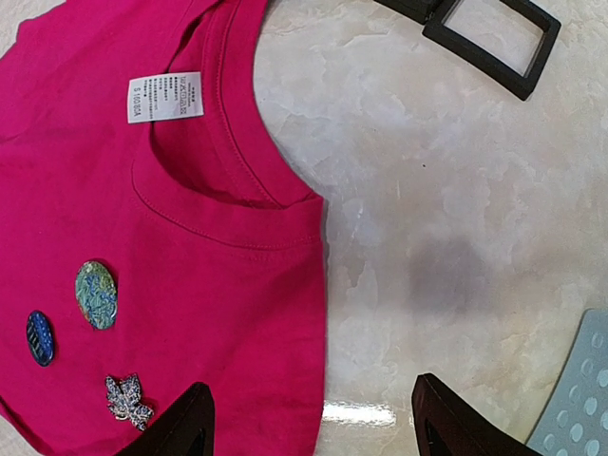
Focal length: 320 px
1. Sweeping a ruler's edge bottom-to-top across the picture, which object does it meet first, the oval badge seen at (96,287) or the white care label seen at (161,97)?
the oval badge
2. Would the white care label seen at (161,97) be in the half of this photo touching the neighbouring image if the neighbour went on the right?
no
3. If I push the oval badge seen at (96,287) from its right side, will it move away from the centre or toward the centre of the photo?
away from the centre
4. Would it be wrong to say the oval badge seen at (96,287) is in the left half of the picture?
no
